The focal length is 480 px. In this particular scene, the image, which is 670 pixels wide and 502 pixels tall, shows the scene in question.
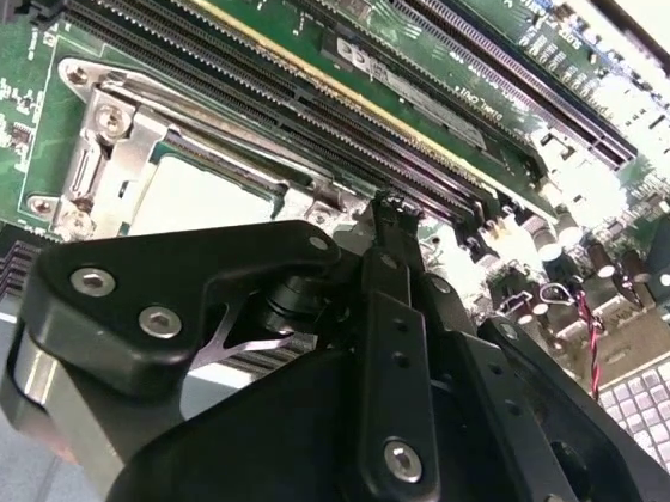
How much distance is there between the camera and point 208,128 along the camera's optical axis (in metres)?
0.139

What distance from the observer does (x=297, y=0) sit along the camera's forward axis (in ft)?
0.375

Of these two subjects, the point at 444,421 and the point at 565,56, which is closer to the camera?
the point at 444,421

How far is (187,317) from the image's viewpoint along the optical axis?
7.7 centimetres

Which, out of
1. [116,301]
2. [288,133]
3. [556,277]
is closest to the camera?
[116,301]

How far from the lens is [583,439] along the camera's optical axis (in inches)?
3.60

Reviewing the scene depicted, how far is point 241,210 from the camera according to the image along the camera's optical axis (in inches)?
6.22

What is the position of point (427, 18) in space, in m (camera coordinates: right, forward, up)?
(0.022, 0.111, 0.055)

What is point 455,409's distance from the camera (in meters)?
0.087

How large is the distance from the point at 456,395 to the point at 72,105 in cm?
13.2

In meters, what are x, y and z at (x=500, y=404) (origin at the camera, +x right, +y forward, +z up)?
(0.029, 0.081, -0.027)

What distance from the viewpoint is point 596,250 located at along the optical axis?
0.578 feet

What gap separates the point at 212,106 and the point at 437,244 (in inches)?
3.69

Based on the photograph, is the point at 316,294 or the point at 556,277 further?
the point at 556,277

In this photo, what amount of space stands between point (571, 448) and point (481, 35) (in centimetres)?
9.5

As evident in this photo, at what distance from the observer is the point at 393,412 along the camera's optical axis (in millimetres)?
71

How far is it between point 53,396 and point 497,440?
2.74 inches

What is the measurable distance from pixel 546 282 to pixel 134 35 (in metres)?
0.167

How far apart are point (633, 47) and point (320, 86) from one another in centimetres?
9.0

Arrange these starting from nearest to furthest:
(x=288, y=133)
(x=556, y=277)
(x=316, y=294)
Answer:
(x=316, y=294) → (x=288, y=133) → (x=556, y=277)

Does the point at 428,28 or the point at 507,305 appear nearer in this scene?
the point at 428,28

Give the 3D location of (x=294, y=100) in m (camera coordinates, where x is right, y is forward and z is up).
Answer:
(-0.011, 0.133, 0.042)

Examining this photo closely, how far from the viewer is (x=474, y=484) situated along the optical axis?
0.073 m
